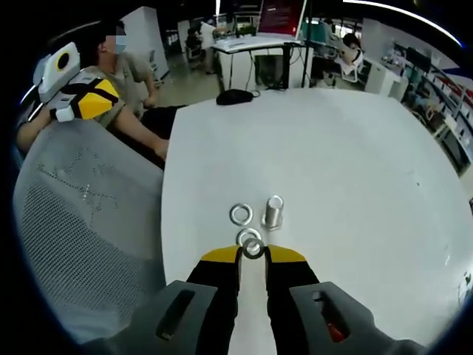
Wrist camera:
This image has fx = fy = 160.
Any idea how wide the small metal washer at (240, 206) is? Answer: 0.034 m
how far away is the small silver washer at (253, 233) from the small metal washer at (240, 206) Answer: 0.048 m
